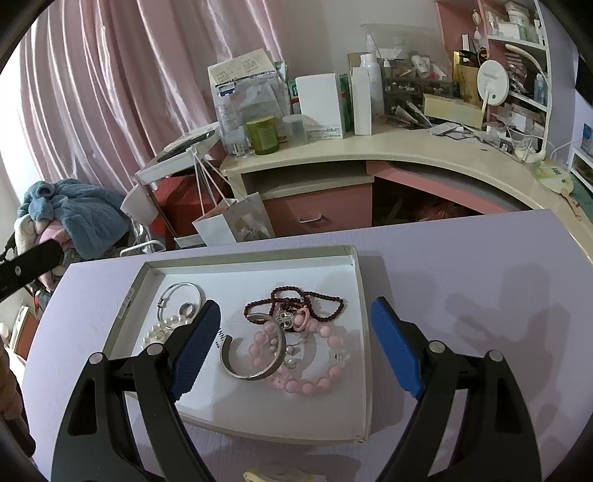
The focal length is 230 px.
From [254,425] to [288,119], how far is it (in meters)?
0.63

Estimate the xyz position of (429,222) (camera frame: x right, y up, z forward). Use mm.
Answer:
(180, 25, 272)

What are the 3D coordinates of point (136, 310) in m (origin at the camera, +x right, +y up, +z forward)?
(-0.218, -0.095, 0.247)

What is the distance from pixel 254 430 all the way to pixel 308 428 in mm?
45

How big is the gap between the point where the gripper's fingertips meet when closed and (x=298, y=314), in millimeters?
81

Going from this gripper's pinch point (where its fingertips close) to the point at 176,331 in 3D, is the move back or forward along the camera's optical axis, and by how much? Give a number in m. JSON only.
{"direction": "back", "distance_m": 0.047}

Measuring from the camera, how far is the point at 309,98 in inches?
20.32

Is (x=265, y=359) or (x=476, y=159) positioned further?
(x=476, y=159)

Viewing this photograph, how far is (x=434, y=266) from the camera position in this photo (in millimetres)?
221

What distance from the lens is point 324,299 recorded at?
22.1cm

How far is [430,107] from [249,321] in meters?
0.77

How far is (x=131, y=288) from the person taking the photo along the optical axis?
252mm

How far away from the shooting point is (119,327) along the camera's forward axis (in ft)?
0.70

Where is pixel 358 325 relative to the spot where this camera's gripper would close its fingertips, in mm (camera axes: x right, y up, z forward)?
(56, -41, 64)

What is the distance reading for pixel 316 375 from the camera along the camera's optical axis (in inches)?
6.57

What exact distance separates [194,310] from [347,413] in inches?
7.71

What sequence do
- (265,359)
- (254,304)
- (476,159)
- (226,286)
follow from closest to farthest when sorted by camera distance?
(265,359), (254,304), (226,286), (476,159)

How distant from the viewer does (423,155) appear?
1.465 ft

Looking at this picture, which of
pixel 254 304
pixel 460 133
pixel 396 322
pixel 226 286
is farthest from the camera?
pixel 460 133

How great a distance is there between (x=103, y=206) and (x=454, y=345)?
126.5 centimetres

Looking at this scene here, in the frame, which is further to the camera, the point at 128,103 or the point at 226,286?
the point at 128,103

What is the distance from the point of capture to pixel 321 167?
2.067 feet

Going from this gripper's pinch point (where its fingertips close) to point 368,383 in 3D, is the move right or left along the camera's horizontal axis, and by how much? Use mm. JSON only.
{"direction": "right", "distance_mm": 53}

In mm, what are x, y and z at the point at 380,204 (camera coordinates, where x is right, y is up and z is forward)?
(325, 143, 835)

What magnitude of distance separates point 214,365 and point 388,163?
21.79 inches

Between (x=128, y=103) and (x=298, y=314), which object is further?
(x=128, y=103)

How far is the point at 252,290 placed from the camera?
24.8 cm
